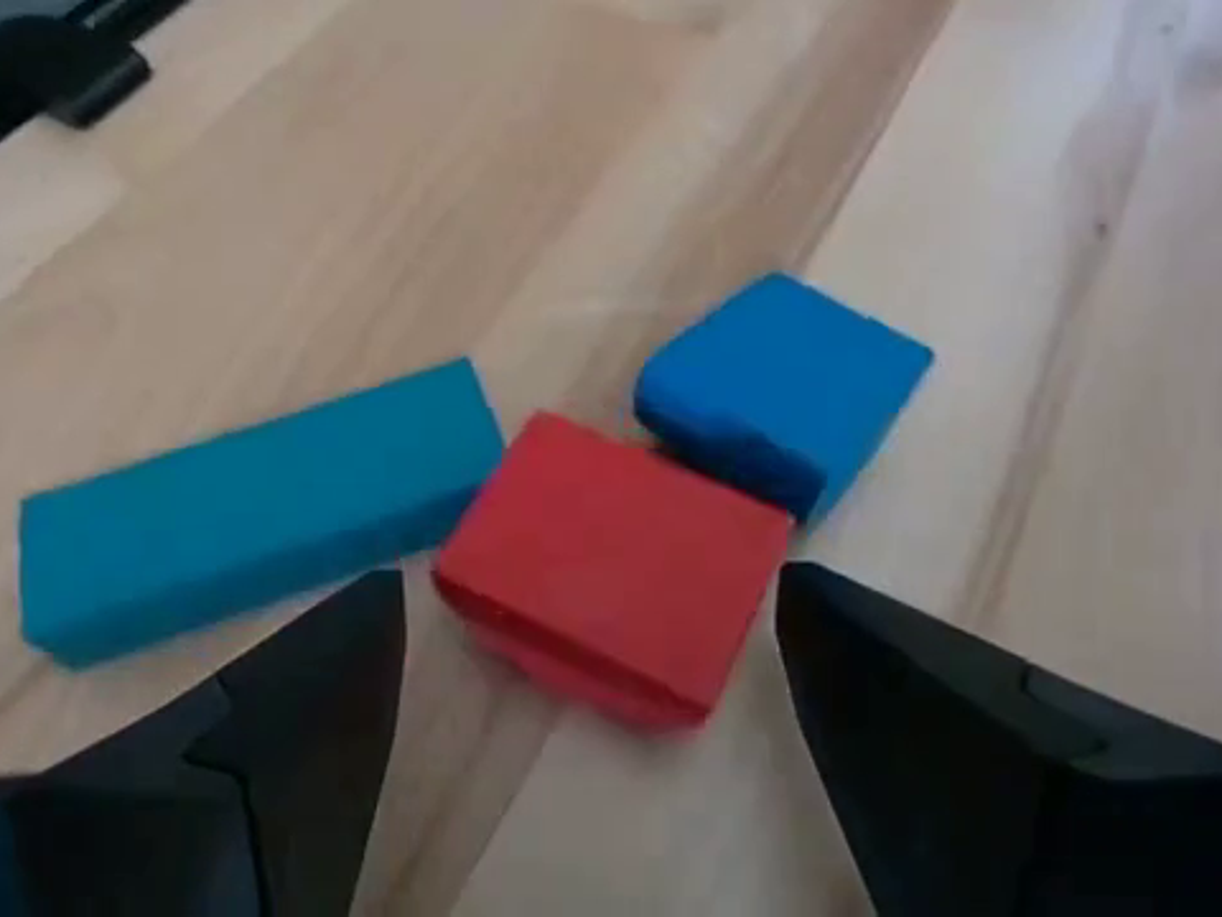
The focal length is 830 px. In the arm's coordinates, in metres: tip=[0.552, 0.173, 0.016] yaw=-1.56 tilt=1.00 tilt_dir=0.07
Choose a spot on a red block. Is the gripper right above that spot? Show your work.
Red block: at (609, 571)
Going straight down, the gripper lands at: (584, 602)
Offset right in the image ~ 0.003 m
Offset up in the image ~ 0.000 m
Image right, in the arm's axes = (cos(yaw), sin(yaw)) = (cos(-1.56), sin(-1.56)) = (0.011, -1.000)
Image up, in the arm's axes = (-sin(yaw), cos(yaw)) = (1.000, 0.011)
Move = offset right * image right + offset up * image up = 0.003 * (0.011, -1.000) + 0.000 * (1.000, 0.011) = (0.000, -0.003) m
New position = tip + move = (0.552, 0.173) + (0.000, -0.003) = (0.552, 0.170) m
Length of the move = sqrt(0.000**2 + (-0.003)**2) = 0.003 m
Lined up (within 0.02 m)? 0.003 < 0.02, so yes
